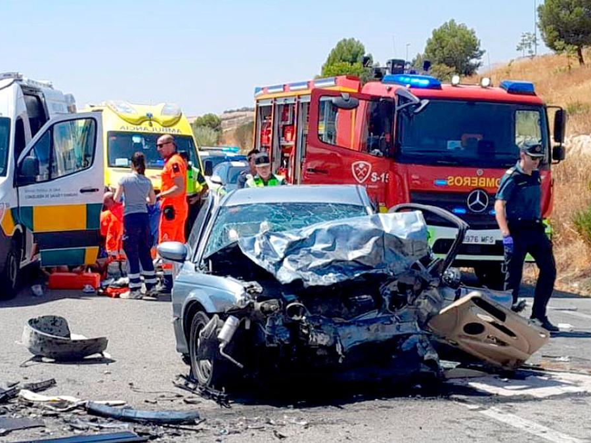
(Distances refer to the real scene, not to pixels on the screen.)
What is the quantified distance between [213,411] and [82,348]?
2375mm

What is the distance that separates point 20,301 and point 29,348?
436 cm

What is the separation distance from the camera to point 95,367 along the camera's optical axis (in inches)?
355

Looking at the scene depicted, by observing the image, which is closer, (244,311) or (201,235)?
(244,311)

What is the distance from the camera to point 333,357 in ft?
24.1

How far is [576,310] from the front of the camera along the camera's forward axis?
13547 millimetres

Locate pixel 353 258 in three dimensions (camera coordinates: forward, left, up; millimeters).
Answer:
(7574, -412, -261)

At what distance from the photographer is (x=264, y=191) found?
949cm

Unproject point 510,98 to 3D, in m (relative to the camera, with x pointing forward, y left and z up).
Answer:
(14.42, -2.90, 1.66)

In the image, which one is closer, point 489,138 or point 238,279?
point 238,279

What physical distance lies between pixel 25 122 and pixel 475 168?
605 cm

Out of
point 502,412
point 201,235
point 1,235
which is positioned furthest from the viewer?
point 1,235

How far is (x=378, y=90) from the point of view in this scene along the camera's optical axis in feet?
48.2

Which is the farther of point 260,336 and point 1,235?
point 1,235

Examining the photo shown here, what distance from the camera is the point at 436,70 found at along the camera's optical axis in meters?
61.2

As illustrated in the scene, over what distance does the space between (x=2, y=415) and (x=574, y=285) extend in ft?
36.1

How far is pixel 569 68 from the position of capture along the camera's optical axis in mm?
53969

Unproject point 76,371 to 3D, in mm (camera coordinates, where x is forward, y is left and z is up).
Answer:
(8781, 1800, -1236)

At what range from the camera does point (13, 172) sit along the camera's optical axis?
535 inches

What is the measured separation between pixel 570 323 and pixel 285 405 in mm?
5750

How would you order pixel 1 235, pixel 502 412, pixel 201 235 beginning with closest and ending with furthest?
pixel 502 412 → pixel 201 235 → pixel 1 235

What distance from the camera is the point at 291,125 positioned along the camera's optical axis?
54.2 feet

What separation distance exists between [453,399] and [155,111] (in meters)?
13.3
